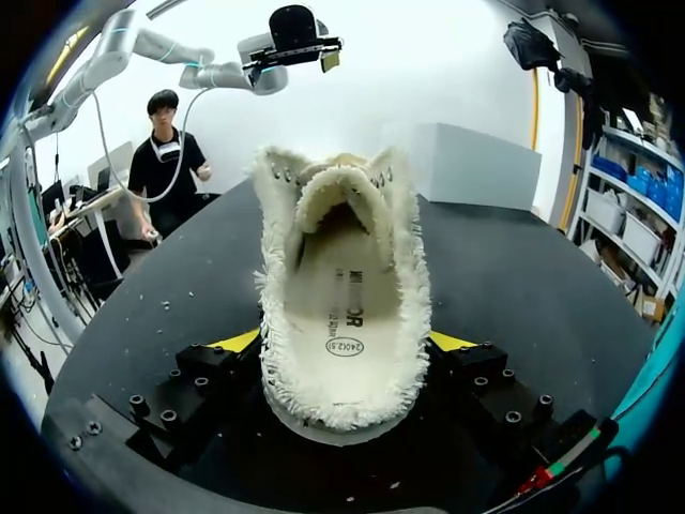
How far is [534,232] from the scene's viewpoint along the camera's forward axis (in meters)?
0.277

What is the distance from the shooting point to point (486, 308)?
143 millimetres

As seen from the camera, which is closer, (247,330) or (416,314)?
(416,314)

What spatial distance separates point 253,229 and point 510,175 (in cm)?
46.6

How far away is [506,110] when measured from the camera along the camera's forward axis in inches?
46.61

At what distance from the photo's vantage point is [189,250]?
0.216 metres

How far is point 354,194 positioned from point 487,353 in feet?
0.345

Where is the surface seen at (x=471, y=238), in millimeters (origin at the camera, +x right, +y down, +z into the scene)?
(158, -20, 247)

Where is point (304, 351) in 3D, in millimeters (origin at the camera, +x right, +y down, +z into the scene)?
(-17, 43, 92)

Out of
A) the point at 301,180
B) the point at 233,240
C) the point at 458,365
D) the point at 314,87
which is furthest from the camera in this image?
the point at 314,87

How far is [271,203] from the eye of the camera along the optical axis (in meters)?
0.107

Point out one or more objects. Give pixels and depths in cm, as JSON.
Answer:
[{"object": "insole", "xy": [343, 322], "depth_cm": 11.0}]

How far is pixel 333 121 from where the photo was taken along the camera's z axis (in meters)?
1.333

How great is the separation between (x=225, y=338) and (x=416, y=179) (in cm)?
41.8

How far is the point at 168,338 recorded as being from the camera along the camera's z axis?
0.112 m

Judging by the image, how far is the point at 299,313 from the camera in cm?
11.2

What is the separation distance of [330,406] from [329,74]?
5.442ft

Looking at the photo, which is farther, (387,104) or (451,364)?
(387,104)
